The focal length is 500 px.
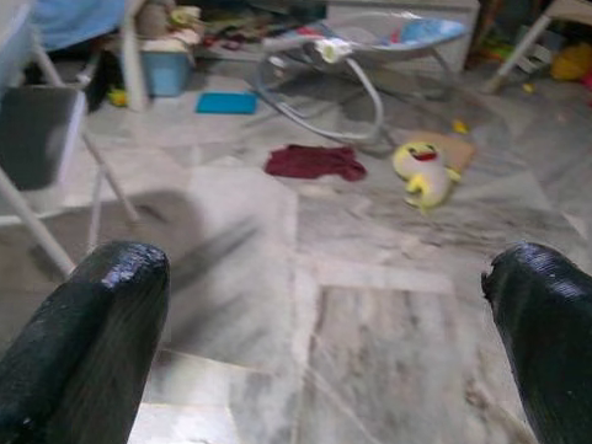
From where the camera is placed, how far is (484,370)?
0.989 meters

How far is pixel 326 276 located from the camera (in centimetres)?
117.0

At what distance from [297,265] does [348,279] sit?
12.8 cm

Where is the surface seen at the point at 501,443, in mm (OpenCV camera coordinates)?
(364, 393, 878)

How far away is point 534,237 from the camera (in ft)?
4.286

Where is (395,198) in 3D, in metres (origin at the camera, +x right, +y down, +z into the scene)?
(0.278, -0.065, 1.409)

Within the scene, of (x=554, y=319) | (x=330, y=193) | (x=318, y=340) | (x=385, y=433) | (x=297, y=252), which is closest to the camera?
(x=554, y=319)

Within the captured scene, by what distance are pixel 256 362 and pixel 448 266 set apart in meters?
0.529

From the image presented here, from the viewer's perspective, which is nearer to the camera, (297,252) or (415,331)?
(415,331)

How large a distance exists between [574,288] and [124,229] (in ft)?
4.239

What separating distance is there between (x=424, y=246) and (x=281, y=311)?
0.417m

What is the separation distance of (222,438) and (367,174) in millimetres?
886

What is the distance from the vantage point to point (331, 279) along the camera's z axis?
3.806 feet

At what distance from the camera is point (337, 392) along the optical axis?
3.078 feet

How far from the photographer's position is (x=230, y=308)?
3.563ft

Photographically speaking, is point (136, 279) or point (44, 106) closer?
point (136, 279)

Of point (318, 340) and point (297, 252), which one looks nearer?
point (318, 340)

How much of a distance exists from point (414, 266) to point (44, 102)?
86.9 cm

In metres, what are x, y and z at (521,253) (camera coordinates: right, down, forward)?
(0.042, 0.006, 0.094)

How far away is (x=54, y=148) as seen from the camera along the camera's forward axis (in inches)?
32.62

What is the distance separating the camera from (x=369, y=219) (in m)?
1.334

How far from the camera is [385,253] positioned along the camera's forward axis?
1.232m

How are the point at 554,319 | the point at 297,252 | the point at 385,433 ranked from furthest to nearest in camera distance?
the point at 297,252
the point at 385,433
the point at 554,319
